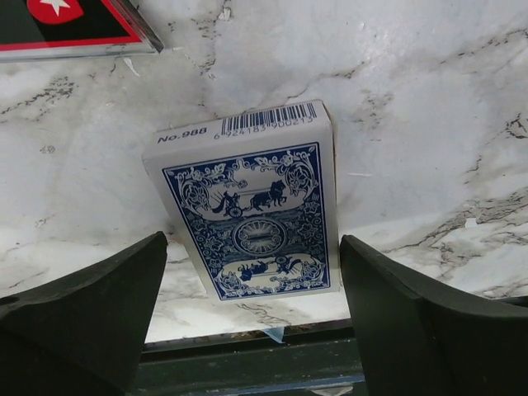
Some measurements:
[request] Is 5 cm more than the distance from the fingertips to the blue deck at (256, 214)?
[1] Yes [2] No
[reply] 1
